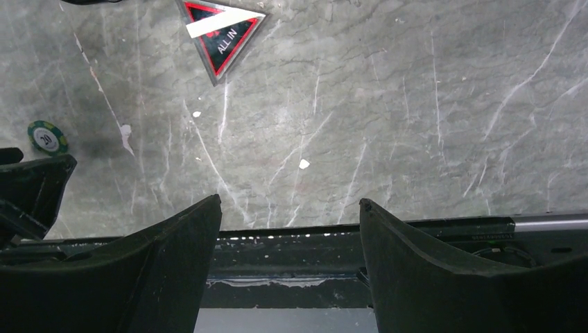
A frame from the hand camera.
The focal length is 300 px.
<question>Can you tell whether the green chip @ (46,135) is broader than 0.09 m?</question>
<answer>Nope</answer>
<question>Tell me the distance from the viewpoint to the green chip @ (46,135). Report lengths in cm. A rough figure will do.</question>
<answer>31 cm</answer>
